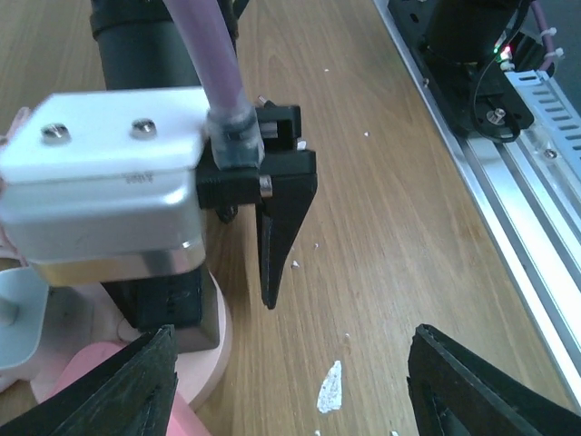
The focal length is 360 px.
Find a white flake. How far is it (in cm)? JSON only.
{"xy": [330, 390], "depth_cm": 20.0}
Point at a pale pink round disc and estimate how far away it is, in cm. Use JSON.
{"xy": [216, 356], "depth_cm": 18.4}
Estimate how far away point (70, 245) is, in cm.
8.0
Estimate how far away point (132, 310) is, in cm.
16.6
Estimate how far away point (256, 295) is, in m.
0.226
